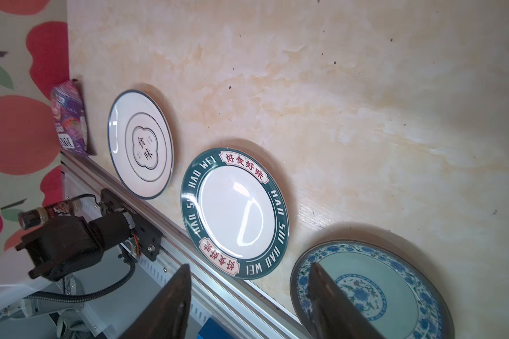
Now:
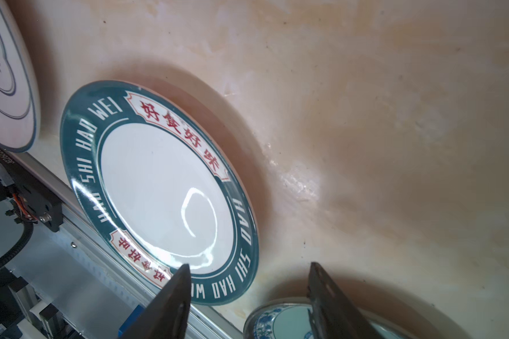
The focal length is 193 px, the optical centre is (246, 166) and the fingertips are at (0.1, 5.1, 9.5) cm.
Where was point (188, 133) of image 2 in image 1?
[247, 163]
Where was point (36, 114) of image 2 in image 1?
[170, 174]
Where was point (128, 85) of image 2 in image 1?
[221, 148]
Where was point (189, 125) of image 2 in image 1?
[248, 158]
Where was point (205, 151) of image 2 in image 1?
[255, 170]
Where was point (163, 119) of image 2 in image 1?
[235, 160]
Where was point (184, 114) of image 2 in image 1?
[246, 154]
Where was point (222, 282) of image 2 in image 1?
[272, 254]
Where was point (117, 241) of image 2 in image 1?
[203, 246]
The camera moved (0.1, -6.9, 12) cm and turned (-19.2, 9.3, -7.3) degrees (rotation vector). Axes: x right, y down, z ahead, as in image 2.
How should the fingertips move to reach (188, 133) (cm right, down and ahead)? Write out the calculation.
Match in image 1: (247, 163)
Lens distortion: small
With the camera's turn undone = (247, 163) rotated by (19.2, -9.3, 7.3) degrees = (219, 93)
Disparity in y = 93 - 133 = -40 px
Pixels from centre = 93 - 166 = -73 px
Depth = (focal length * move down - pixels from centre * move ahead) / disparity = (193 * (-6.9) - (-73) * 12) / (-40) = (-1331.7 - (-876)) / (-40) = -455.7 / (-40) = 11.4 cm
Right of the camera = (x - centre x) * depth / focal length = (188 - 246) * 11.4 / 193 = -3.4 cm
Down from the camera = (y - centre y) * depth / focal length = (133 - 166) * 11.4 / 193 = -1.9 cm
Offset = (right, down, depth) - fingertips = (-3.4, -1.9, 11.4) - (0.1, 5.1, 9.5) = (-3.5, -7.0, 1.9) cm
Would the fingertips close on that exact spot? no
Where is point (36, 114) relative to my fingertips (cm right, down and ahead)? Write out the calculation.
Match in image 1: (170, 174)
Lens distortion: small
With the camera's turn undone = (170, 174) rotated by (19.2, -9.3, 7.3) degrees = (129, 92)
Disparity in x = 129 - 36 = 93 px
Pixels from centre = 129 - 246 = -117 px
Depth = (focal length * move right - pixels from centre * move ahead) / disparity = (193 * 0.1 - (-117) * 12) / 93 = (19.3 - (-1404)) / 93 = 1423.3 / 93 = 15.3 cm
Right of the camera ~ -16.7 cm
Down from the camera ~ -3.8 cm
Offset = (right, down, depth) - fingertips = (-16.7, -3.8, 15.3) - (0.1, 5.1, 9.5) = (-16.8, -8.9, 5.8) cm
Would the fingertips close on that exact spot? no
